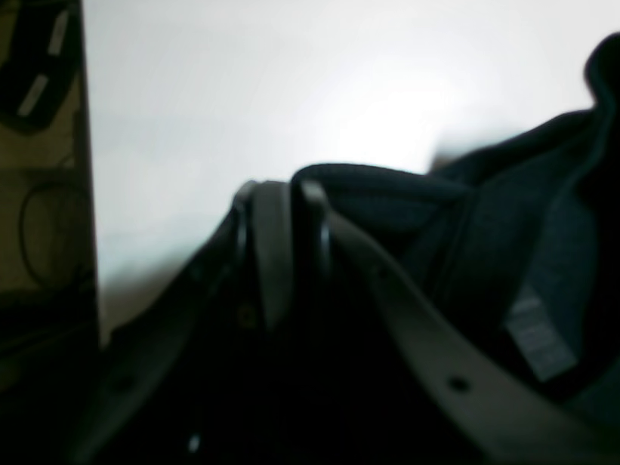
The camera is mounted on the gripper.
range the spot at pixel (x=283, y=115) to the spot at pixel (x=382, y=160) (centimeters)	4.4
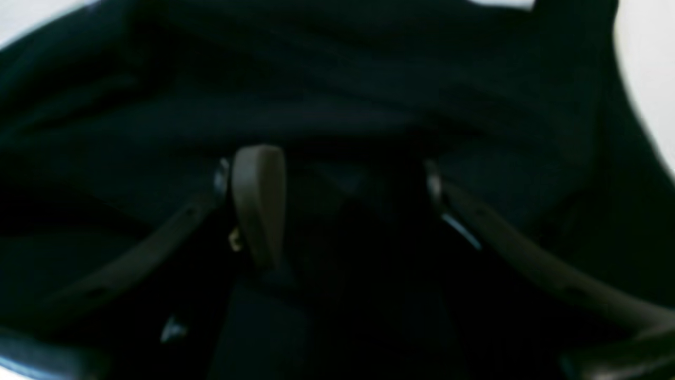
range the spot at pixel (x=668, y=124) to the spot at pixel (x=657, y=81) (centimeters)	2.4
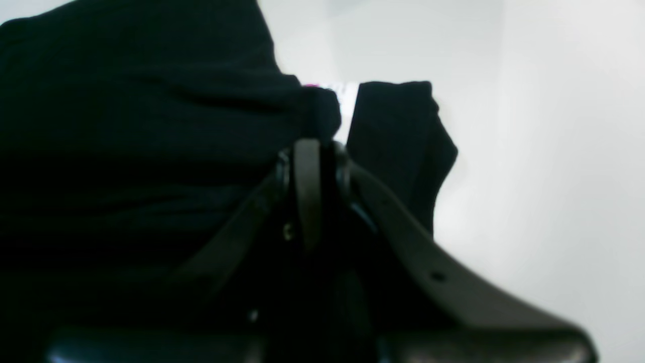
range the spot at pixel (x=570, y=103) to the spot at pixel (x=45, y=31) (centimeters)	30.9
